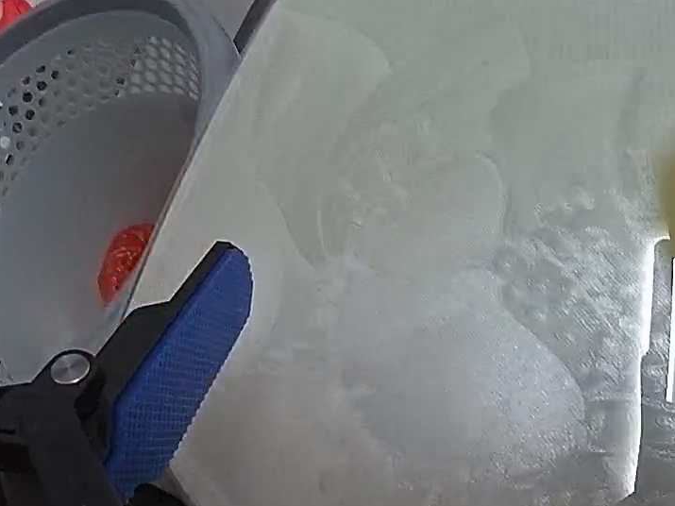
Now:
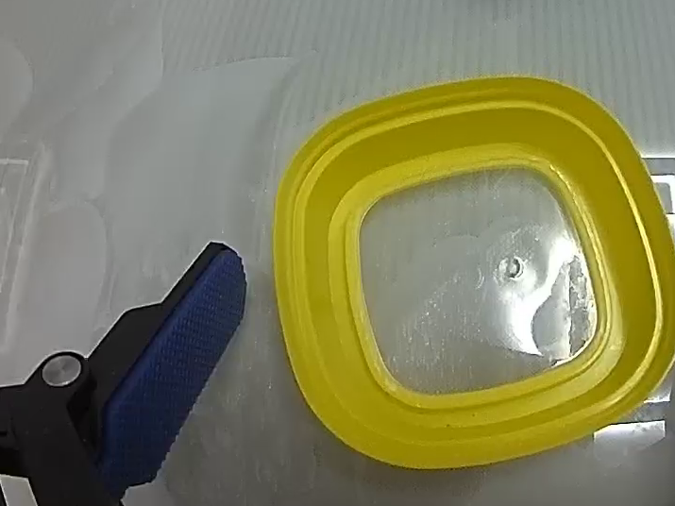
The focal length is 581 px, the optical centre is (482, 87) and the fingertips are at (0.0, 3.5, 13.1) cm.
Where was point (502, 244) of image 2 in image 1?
out of view
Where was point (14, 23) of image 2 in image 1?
[350, 16]
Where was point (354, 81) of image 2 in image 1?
out of view
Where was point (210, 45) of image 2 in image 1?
[567, 49]
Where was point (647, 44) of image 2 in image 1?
out of view
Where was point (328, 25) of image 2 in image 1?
[656, 42]
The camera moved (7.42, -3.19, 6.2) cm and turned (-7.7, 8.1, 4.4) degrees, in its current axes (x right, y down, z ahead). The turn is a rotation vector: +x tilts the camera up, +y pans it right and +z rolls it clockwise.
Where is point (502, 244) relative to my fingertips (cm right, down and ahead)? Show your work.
Match in image 1: out of view, so can't triangulate
Depth ≈ 11.8 cm
Right of the camera = (x − centre x) × depth / focal length = (502 − 482) × 11.8 / 581 = 0.4 cm
Down from the camera = (y − centre y) × depth / focal length = (244 − 87) × 11.8 / 581 = 3.2 cm
From the fingertips = (right, down, depth) − fingertips = (0.4, 3.2, 11.8) − (0.0, 3.5, 13.1) = (0.4, -0.3, -1.3) cm
Would closing now pinch that exact spot? yes
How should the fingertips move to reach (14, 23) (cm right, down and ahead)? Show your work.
Match in image 1: (350, 16)
Lens distortion: too large to triangulate
Depth ≈ 15.3 cm
Right of the camera ≈ -16.3 cm
Down from the camera ≈ -2.2 cm
From the fingertips = (right, down, depth) − fingertips = (-16.3, -2.2, 15.3) − (0.0, 3.5, 13.1) = (-16.3, -5.7, 2.2) cm
Would closing now pinch that exact spot? no
